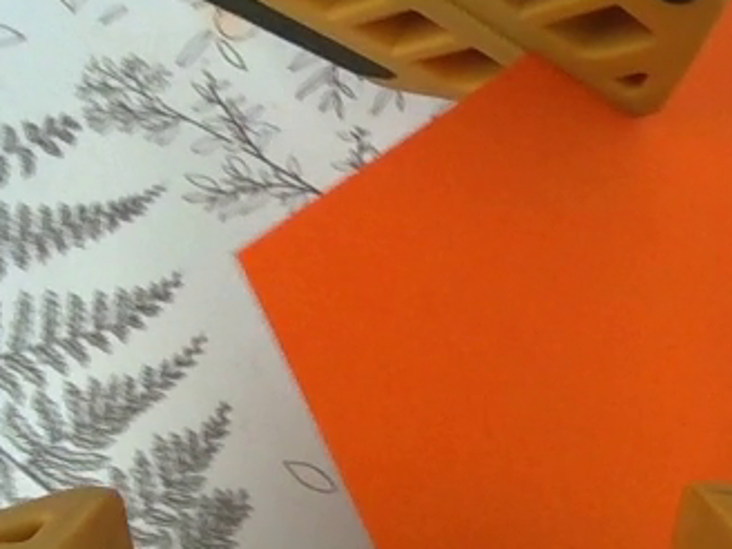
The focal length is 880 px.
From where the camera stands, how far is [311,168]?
0.17 metres

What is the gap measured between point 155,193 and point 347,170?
0.119 ft

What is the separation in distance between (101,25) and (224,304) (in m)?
0.07

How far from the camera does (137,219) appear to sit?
0.540ft

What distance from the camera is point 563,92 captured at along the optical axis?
0.403 feet

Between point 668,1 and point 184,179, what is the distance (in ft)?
0.34

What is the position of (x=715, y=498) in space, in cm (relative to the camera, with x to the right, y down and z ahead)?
(3.4, 2.2, 8.6)

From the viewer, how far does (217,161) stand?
0.17m

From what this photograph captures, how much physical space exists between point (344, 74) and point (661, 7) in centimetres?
9.3

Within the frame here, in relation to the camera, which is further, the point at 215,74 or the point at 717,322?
the point at 215,74

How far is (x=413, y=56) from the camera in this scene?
110 mm

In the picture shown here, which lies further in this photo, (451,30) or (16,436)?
(16,436)

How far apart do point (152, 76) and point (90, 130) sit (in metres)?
0.02

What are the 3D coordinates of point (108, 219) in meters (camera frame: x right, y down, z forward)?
(-0.048, -0.010, 0.165)

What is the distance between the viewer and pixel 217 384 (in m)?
0.15

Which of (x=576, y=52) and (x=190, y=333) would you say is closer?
(x=576, y=52)

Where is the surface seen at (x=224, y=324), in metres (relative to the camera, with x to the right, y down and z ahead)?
(-0.025, 0.009, 0.158)

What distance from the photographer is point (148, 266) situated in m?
0.16

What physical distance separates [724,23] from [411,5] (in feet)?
0.23

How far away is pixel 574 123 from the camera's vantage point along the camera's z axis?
0.12m

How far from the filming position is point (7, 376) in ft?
0.51

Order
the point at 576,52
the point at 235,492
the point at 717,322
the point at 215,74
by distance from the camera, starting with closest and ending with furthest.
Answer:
the point at 576,52 → the point at 717,322 → the point at 235,492 → the point at 215,74

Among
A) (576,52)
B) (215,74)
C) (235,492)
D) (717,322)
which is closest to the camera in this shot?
(576,52)
